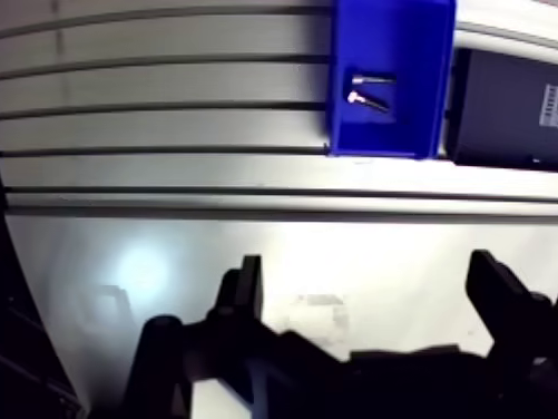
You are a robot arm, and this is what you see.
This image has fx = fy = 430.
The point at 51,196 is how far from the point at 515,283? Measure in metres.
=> Approximately 0.518 m.
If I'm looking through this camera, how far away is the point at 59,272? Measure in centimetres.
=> Approximately 53.0 cm.
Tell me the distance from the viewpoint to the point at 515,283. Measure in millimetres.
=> Approximately 134 mm.
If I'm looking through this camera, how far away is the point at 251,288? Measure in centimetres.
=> Approximately 13.9 cm.
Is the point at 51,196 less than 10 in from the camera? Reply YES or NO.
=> NO.
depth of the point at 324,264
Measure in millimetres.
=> Approximately 511 mm.
